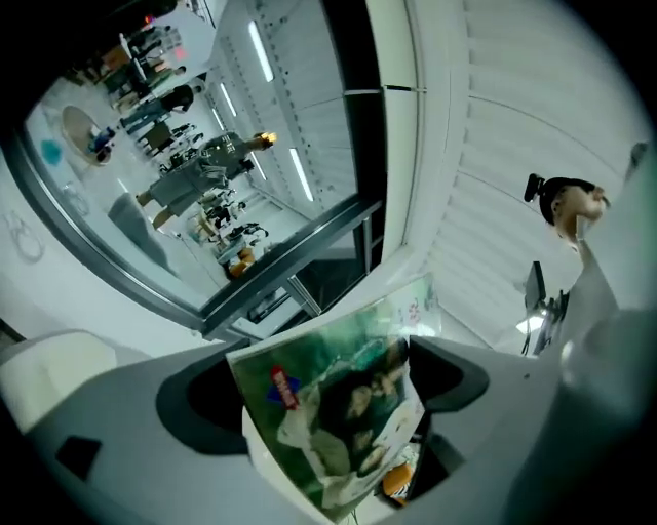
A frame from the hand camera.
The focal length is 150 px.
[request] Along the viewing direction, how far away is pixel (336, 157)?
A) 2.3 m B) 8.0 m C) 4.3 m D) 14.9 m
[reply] A)
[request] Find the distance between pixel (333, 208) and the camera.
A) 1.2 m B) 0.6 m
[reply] A)
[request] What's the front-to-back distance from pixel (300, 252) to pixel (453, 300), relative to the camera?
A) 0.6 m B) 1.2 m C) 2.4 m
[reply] B)
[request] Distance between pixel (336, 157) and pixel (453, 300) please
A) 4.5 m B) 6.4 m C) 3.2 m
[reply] C)
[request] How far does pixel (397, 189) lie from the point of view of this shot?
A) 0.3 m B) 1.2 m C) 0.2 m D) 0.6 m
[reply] B)
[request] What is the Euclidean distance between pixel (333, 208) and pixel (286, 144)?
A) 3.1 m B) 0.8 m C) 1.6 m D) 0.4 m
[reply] A)
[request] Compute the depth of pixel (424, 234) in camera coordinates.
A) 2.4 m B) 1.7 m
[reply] B)
